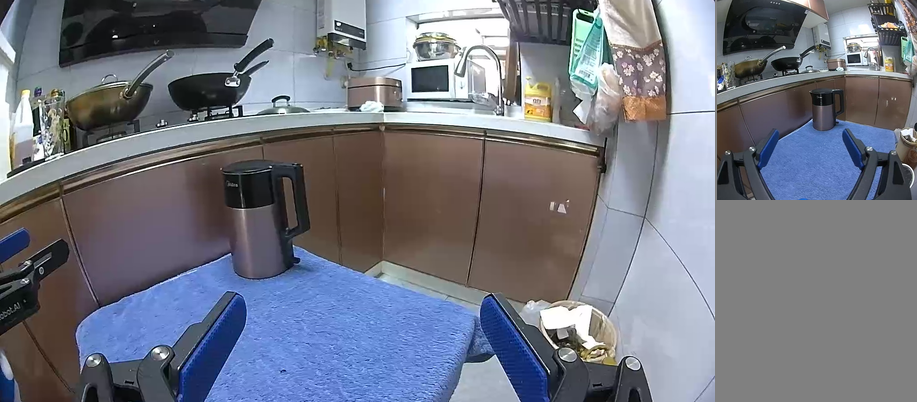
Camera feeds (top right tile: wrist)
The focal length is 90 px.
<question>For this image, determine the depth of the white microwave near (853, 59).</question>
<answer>About 150.5 centimeters.</answer>
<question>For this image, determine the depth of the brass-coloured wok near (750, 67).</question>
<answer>About 51.3 centimeters.</answer>
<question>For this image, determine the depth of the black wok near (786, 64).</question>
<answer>About 76.7 centimeters.</answer>
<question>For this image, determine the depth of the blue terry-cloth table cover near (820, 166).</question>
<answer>About 31.1 centimeters.</answer>
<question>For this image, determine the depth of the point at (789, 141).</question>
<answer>About 47.3 centimeters.</answer>
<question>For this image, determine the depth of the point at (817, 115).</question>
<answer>About 55.8 centimeters.</answer>
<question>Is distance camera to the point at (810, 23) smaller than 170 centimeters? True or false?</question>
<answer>True.</answer>
